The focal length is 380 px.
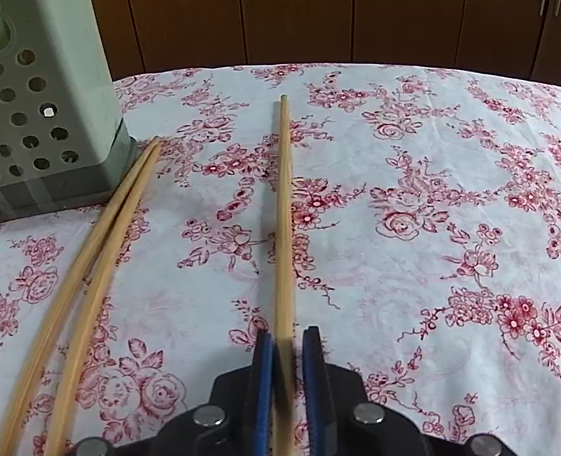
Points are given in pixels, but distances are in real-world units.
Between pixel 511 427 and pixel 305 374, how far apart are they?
78mm

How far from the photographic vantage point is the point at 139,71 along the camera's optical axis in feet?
4.13

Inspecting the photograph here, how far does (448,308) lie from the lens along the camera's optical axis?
0.14m

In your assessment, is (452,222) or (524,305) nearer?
(524,305)

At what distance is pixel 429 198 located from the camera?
0.18 m

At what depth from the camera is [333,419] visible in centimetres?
7.6

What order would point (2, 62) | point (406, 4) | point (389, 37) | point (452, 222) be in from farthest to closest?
point (389, 37) > point (406, 4) > point (452, 222) > point (2, 62)

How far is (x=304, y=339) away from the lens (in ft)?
0.38

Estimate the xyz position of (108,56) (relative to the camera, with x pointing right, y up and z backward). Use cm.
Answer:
(-63.1, 63.8, -120.3)

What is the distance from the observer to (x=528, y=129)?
0.23 m

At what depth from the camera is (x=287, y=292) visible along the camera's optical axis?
14.2cm

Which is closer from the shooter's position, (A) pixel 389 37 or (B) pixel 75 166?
(B) pixel 75 166

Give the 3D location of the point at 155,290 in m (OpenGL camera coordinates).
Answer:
(-0.051, -0.025, -0.149)

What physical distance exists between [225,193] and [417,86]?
17.6cm

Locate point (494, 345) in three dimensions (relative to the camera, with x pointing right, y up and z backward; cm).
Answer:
(8.1, -4.4, -12.3)

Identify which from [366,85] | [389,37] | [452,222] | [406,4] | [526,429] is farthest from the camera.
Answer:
[389,37]

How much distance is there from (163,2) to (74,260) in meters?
1.24

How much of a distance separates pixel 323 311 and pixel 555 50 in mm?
1729

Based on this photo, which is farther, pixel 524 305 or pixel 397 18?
pixel 397 18

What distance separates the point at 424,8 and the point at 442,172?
1.26 meters

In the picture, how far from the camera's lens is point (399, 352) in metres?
0.12

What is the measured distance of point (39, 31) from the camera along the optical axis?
0.12 m
